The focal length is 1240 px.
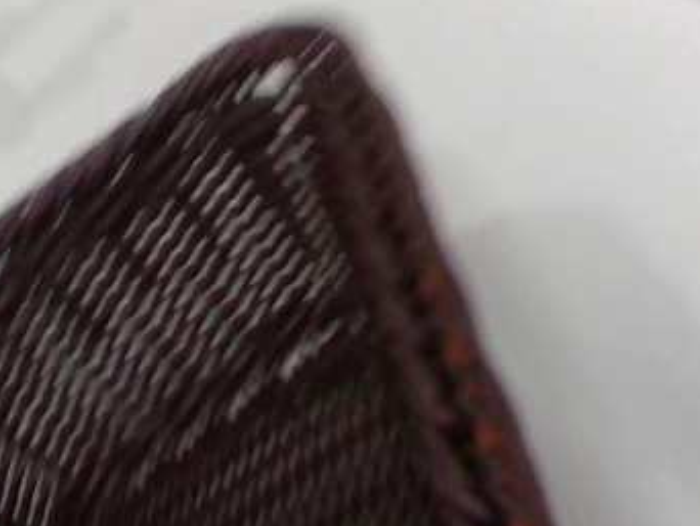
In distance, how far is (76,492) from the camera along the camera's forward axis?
429 mm

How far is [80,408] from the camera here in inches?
17.00

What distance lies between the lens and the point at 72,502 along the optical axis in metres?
0.428

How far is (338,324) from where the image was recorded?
0.422 metres

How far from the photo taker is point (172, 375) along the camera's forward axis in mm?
433

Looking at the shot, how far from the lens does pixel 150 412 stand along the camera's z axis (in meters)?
0.434
